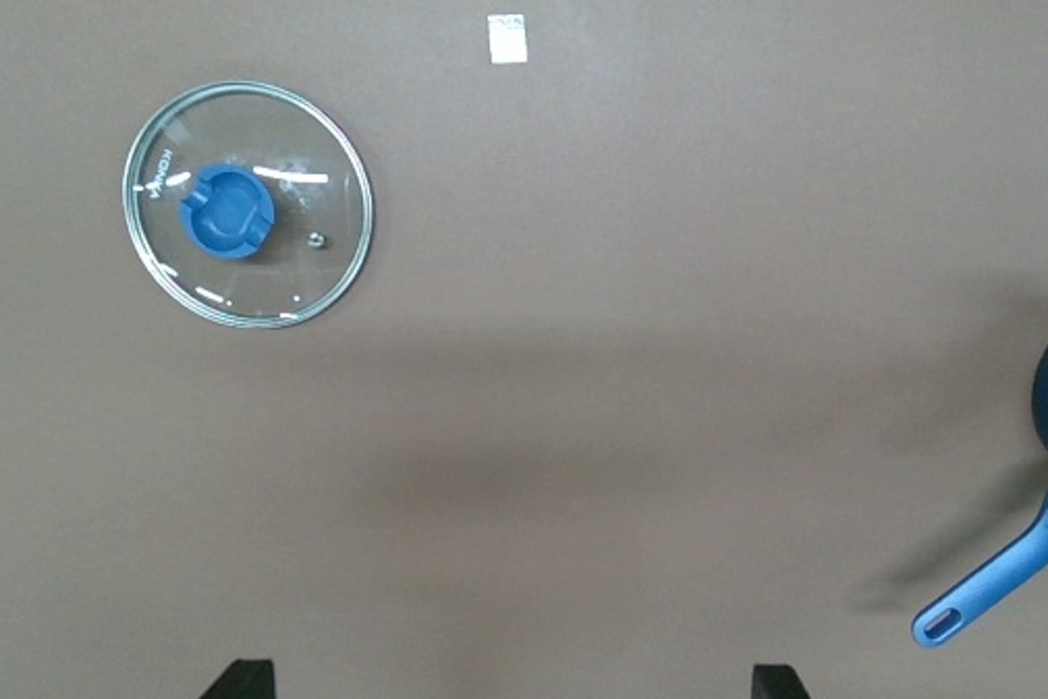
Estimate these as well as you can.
**Question:** If someone who confuses left with right were asked to point at the object on the right here, which would they point at, the lid or the small white tag at <507, 38>?
**Answer:** the lid

**Question:** If I exchange the positions of the small white tag at <507, 38> and the lid, which way does the lid travel in this photo, left or right?
**Answer:** right

